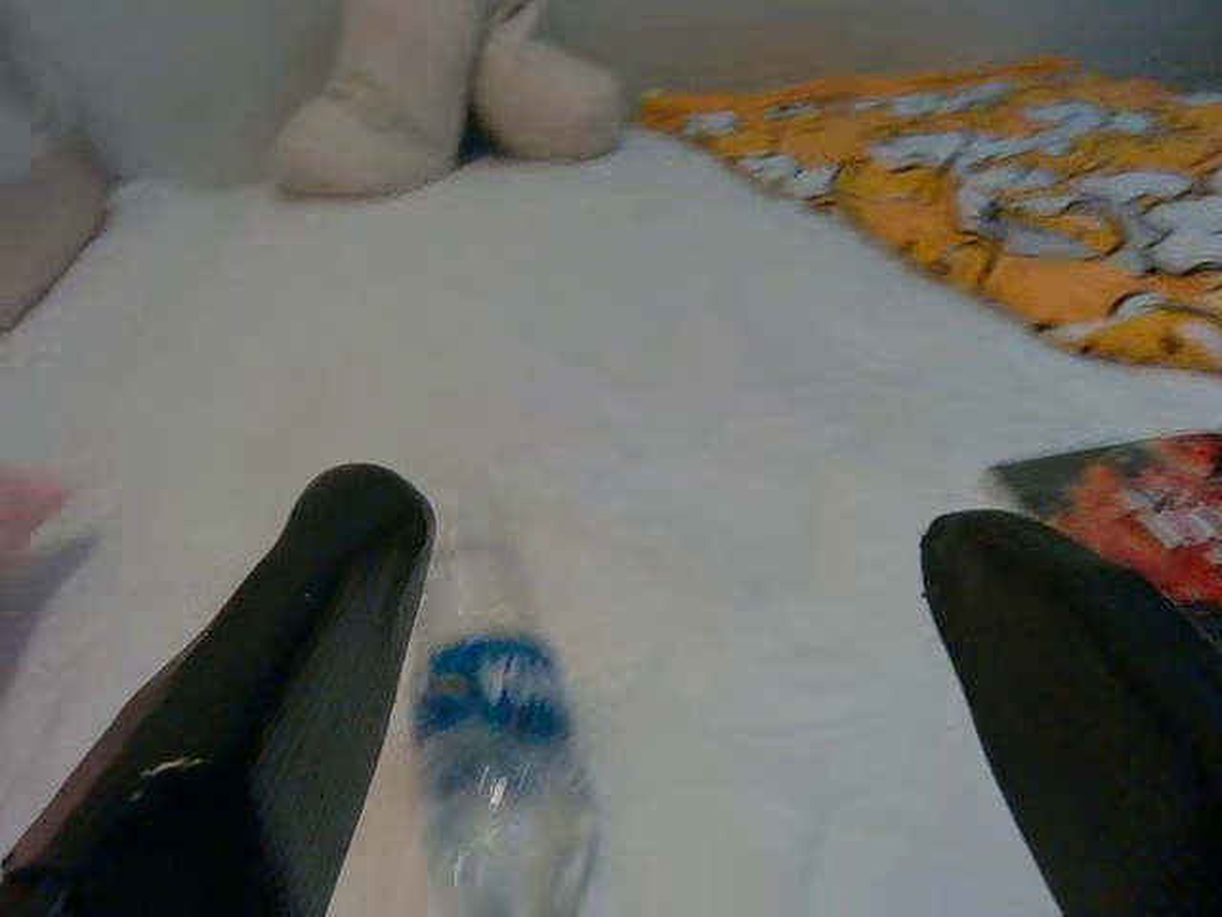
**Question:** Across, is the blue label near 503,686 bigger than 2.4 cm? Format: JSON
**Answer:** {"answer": true}

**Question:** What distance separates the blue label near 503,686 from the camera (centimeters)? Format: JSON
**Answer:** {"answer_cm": 28.9}

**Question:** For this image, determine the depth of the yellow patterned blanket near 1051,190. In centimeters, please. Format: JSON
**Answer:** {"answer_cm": 79.9}

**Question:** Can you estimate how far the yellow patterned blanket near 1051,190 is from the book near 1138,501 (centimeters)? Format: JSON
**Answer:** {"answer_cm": 52.6}

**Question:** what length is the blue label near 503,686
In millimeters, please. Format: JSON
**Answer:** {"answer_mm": 51}

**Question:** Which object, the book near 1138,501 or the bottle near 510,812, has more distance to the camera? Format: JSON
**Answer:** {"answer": "book"}

